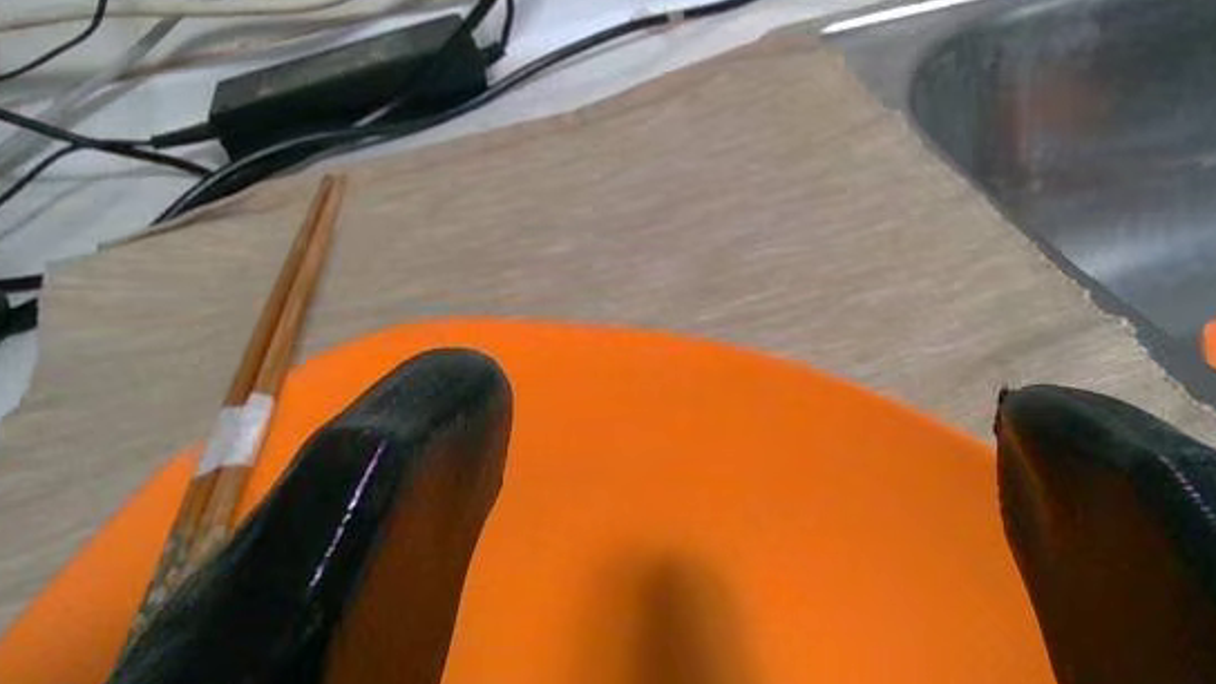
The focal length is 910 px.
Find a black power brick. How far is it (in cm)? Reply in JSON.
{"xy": [432, 65], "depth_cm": 45.3}
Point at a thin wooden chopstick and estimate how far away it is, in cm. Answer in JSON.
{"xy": [269, 340], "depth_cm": 27.7}
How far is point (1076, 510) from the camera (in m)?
0.085
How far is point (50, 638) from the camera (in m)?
0.210
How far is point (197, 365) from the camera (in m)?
0.301
